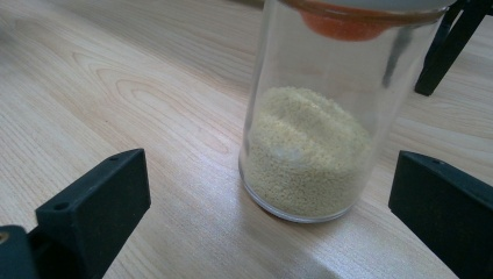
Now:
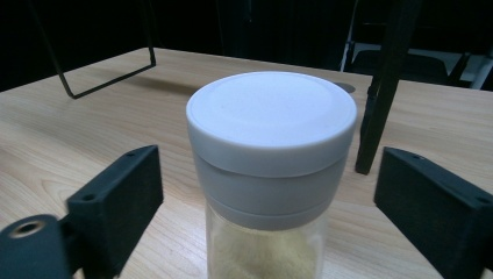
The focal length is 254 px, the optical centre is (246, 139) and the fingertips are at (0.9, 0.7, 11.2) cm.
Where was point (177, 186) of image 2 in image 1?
[211, 75]
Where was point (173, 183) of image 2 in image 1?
[207, 72]
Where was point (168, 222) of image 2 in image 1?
[198, 104]
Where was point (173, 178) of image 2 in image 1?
[207, 68]
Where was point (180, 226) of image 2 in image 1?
[211, 109]
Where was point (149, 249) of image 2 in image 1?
[176, 123]
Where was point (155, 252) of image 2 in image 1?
[182, 127]
